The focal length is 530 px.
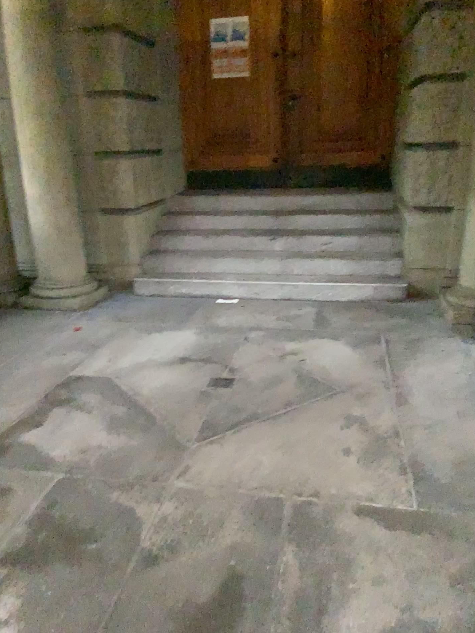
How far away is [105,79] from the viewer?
461 centimetres

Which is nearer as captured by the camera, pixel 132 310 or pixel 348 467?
pixel 348 467

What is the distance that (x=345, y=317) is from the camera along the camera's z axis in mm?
4247

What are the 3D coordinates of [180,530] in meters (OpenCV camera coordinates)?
(-0.21, 0.80, 1.98)

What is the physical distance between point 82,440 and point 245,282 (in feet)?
8.54

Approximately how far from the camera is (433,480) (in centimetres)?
222

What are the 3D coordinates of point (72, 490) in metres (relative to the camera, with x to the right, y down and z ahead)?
(-0.69, 0.73, 2.23)

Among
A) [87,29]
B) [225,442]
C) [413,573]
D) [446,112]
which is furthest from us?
[87,29]

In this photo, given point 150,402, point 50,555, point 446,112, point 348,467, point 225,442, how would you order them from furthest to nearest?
1. point 446,112
2. point 150,402
3. point 225,442
4. point 348,467
5. point 50,555

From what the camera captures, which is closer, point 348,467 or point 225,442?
point 348,467

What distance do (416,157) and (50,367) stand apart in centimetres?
331

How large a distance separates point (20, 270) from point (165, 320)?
158cm

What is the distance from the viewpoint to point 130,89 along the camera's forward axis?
474 cm

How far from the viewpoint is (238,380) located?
322 centimetres

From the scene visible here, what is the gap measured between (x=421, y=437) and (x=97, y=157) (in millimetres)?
3730

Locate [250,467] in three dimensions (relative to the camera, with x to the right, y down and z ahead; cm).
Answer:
(6, 67, 236)

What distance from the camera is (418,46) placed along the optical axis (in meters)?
4.34

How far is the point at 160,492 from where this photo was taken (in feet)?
7.23

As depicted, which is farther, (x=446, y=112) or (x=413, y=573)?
(x=446, y=112)

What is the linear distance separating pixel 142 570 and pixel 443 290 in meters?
3.49

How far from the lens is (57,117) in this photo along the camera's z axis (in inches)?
177

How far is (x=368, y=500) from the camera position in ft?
6.95

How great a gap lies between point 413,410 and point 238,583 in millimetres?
1466
